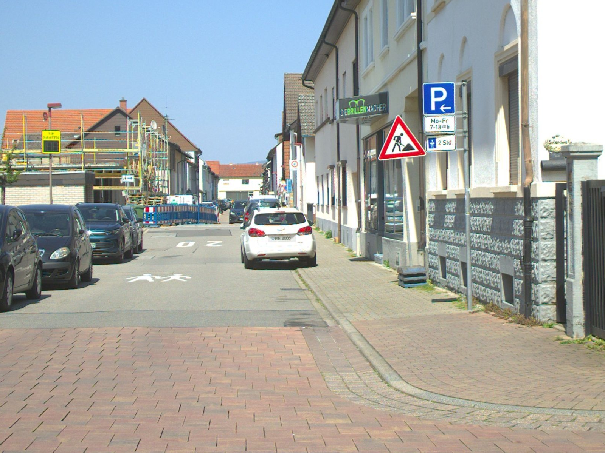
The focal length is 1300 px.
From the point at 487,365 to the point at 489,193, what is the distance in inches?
246

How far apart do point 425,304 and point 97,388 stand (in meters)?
8.90

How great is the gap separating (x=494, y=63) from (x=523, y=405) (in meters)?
8.67

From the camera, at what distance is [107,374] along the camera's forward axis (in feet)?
39.0

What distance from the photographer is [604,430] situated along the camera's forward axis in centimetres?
863

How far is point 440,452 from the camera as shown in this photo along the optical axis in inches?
310

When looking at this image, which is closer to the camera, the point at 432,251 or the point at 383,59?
the point at 432,251

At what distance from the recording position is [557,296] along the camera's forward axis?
1413cm

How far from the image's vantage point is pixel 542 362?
38.2 feet

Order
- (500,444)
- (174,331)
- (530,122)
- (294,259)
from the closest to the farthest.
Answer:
1. (500,444)
2. (530,122)
3. (174,331)
4. (294,259)

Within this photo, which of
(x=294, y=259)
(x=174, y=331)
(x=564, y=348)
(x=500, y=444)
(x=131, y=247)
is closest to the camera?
(x=500, y=444)

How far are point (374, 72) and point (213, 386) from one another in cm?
2558

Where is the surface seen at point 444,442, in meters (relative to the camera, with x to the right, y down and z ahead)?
(0.90, 1.36, 8.21)

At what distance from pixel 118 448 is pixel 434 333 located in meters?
7.17

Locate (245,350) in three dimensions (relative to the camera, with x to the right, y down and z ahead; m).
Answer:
(-0.61, 1.33, 13.86)

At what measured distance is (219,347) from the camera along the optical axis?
46.8ft

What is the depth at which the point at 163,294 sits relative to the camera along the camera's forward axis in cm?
2285

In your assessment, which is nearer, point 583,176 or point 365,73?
point 583,176

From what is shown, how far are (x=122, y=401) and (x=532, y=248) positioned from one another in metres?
6.40

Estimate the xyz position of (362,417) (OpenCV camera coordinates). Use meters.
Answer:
(0.43, 1.37, 9.34)

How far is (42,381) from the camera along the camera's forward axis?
11.3 metres

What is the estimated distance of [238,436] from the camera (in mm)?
8396

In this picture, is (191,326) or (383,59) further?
(383,59)
